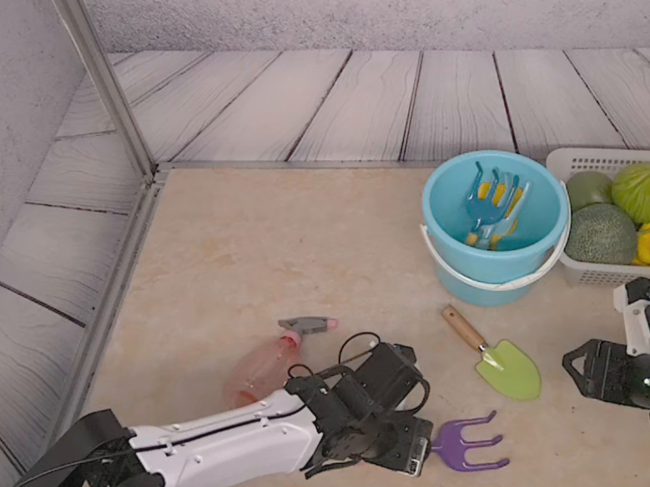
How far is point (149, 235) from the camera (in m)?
1.147
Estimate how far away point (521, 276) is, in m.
0.937
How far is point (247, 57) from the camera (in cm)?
109.0
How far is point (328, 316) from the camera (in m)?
1.009
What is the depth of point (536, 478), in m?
0.854
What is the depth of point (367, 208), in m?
1.174
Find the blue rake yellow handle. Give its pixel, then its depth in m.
(496, 194), 1.013 m
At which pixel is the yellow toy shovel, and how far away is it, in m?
(514, 210), 1.004 m
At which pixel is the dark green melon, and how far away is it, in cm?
(598, 233), 97.3 cm
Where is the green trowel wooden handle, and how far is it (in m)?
(506, 371), 0.948 m
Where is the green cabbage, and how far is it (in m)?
(642, 193), 0.999 m
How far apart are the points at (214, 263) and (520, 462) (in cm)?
59.7
